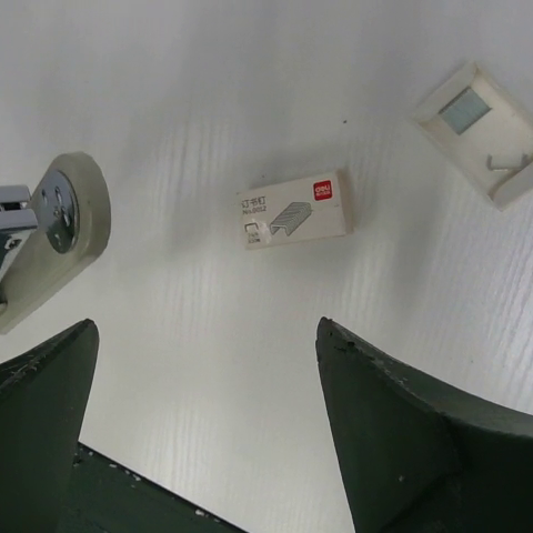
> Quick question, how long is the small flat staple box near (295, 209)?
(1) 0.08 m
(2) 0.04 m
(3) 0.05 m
3
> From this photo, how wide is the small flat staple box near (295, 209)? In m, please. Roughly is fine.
0.03 m
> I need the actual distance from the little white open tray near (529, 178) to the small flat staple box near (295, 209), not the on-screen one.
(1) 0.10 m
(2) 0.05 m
1
